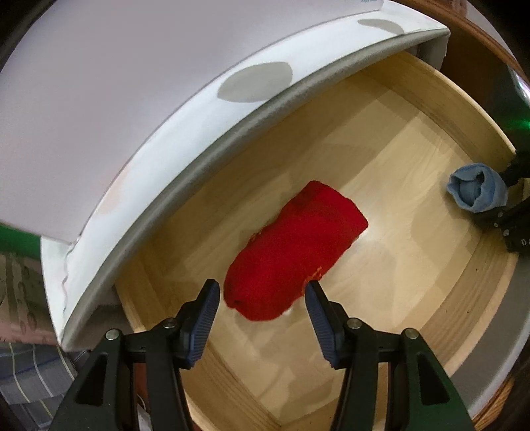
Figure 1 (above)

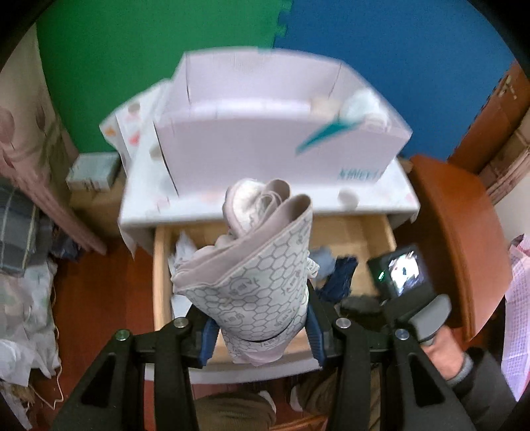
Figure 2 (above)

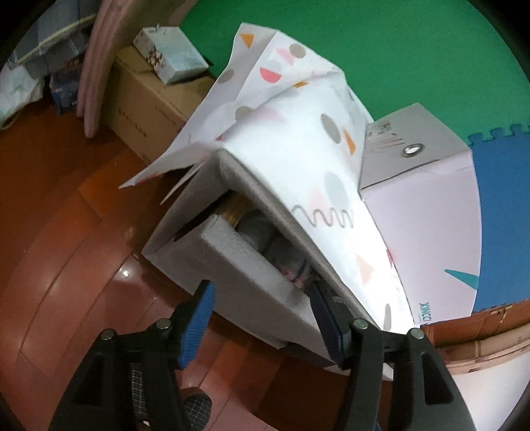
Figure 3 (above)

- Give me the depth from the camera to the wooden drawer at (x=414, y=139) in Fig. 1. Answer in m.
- Maybe 0.166 m.
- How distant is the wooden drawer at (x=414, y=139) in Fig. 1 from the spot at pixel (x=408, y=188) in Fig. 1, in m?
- Around 0.069 m, point to point.
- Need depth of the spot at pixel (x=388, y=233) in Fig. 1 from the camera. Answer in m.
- The camera is 0.158 m from the spot at pixel (x=388, y=233) in Fig. 1.
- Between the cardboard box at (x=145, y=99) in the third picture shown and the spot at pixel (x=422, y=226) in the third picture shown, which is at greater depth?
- The cardboard box at (x=145, y=99) in the third picture shown is the more distant one.
